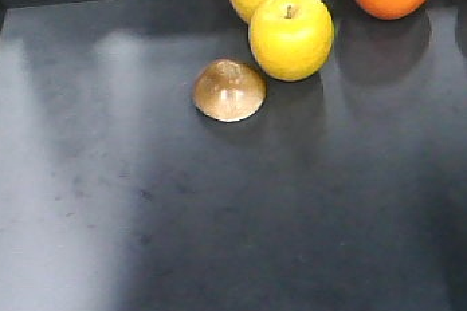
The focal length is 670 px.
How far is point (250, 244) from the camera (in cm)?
54.7
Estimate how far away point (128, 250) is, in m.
0.55
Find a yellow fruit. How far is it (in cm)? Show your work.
Location: (291, 31)
Edges: (248, 36), (333, 36)
Span in pixels = 333 − 248 = 85 px
True span ≈ 7.9 cm
Distance = focal length × true span ÷ span in pixels = 670 × 7.9 ÷ 85 = 62.3 cm
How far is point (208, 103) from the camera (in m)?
0.63
